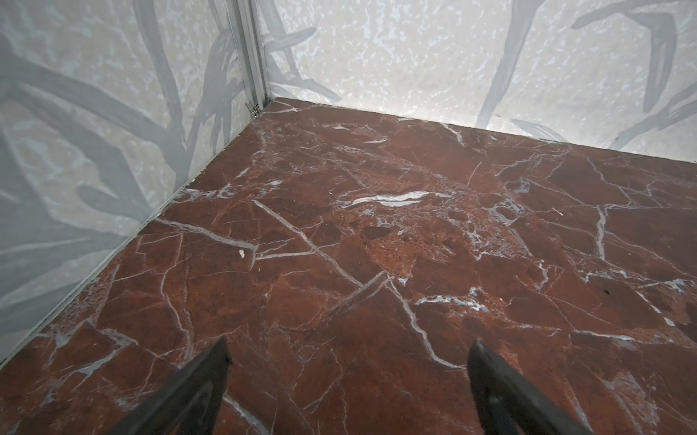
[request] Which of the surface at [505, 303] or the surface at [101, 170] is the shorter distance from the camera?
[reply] the surface at [505, 303]
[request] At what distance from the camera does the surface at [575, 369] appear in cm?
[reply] approximately 16.4 centimeters
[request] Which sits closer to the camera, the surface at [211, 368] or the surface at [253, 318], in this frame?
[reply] the surface at [211, 368]
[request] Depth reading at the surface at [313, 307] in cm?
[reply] approximately 18.3 centimeters
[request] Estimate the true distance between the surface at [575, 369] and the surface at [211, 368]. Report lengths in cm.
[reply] approximately 22.0 centimeters
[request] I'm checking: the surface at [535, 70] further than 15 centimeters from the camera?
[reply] yes
